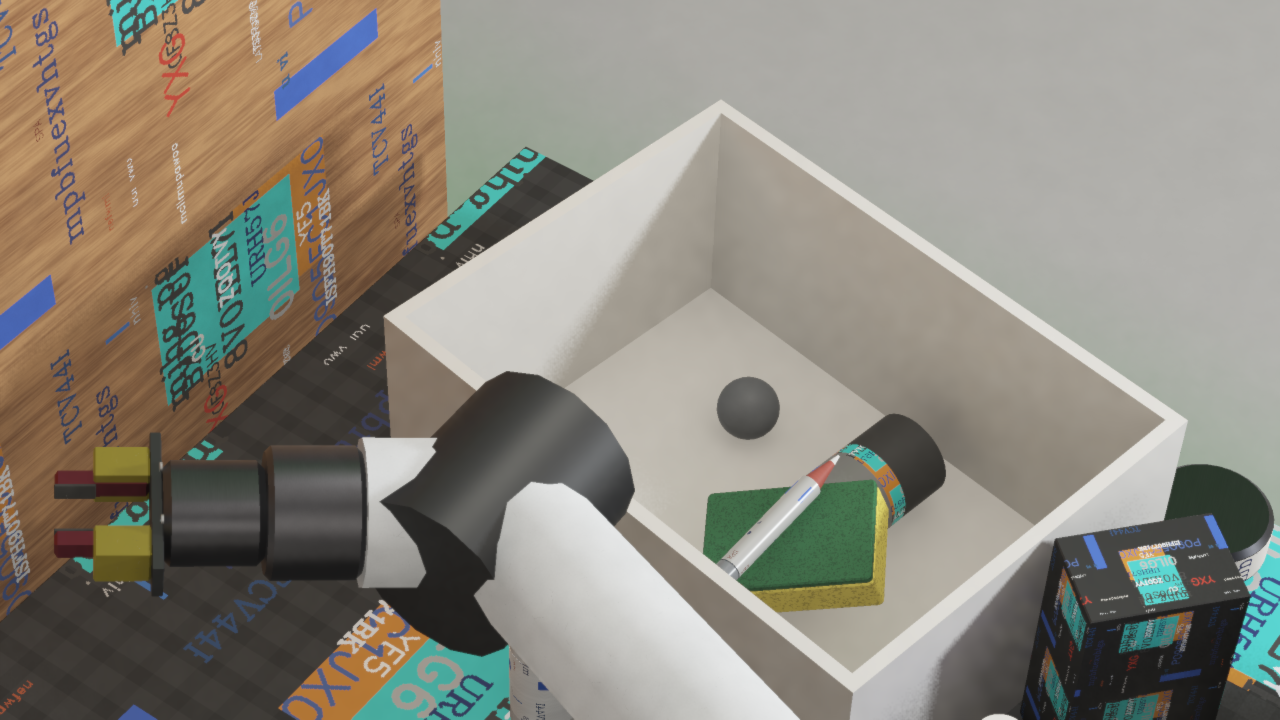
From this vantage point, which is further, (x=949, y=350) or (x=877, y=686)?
(x=949, y=350)

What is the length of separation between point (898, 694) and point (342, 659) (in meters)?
0.377

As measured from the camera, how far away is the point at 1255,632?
1.845 m

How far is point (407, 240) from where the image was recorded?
224.5 centimetres

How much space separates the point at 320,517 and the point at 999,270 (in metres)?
1.791

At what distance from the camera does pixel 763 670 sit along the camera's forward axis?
5.435ft

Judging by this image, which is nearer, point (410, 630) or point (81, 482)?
point (81, 482)

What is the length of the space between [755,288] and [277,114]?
0.356m

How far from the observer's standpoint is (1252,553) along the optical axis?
1850mm

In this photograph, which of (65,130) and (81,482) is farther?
(65,130)

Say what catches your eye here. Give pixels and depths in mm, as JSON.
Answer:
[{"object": "sponge", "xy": [810, 548], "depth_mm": 1753}, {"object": "ball", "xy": [748, 408], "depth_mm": 1915}]

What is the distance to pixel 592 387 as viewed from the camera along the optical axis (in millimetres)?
1975

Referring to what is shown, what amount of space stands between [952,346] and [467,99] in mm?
1525

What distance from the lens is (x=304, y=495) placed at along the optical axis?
1.441 meters

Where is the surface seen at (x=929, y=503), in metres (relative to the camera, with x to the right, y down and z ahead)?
(0.193, 0.096, 1.910)

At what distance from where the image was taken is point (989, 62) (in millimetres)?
3373

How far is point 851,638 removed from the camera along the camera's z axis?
183.0 cm

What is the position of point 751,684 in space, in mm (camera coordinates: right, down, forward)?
(52, 152, 1338)
